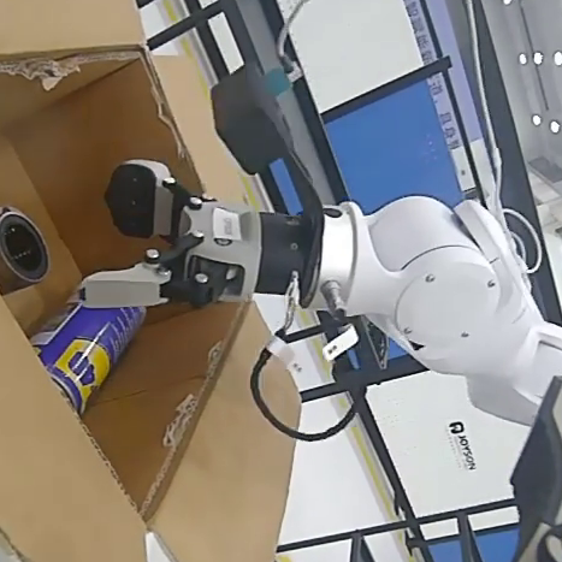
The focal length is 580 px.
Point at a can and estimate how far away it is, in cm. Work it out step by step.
Location: (81, 343)
Opposite edges: (53, 321), (115, 363)
Apparent span = √((115 - 53)² + (363 - 321)²) = 75 px
Real span ≈ 5.6 cm
Depth = focal length × real span / apparent span = 580 × 5.6 / 75 = 43.3 cm
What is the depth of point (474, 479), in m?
3.763
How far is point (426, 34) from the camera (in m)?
2.757
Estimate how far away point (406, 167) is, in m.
3.069
